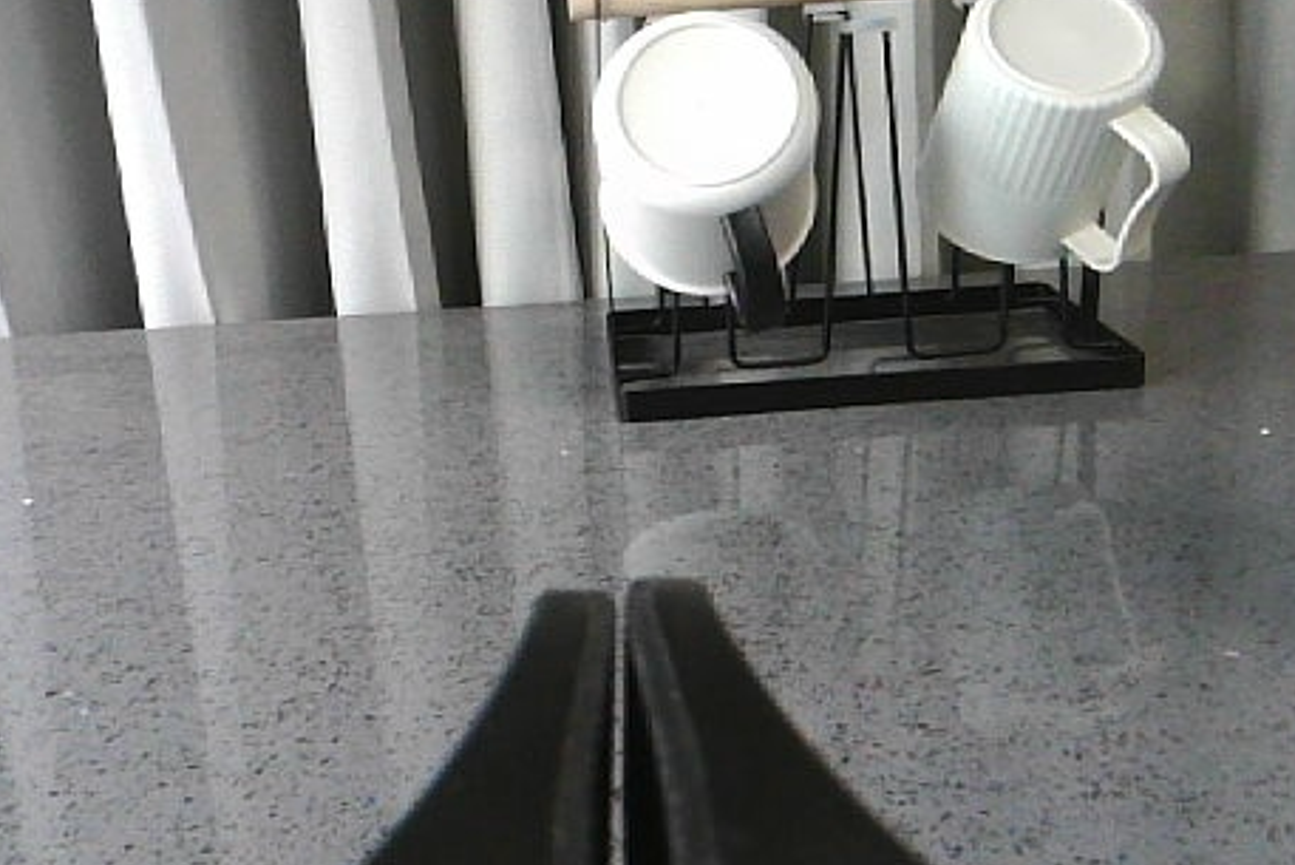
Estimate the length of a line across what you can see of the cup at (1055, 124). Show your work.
Real size ≈ 10.0 cm
Opposite edges: (944, 87), (1186, 168)
Size in the image = √((1186 − 944)² + (168 − 87)²) = 255 px
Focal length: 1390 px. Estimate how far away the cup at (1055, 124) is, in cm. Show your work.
Distance = focal length × real size / size in the image = 1390 × 10.0 / 255 = 54.5 cm
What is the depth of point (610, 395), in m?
0.631
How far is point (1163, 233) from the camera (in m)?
0.813
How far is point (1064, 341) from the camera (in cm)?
64.3
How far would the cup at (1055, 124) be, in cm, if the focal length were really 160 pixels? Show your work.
Distance = focal length × real size / size in the image = 160 × 10.0 / 255 = 6.3 cm
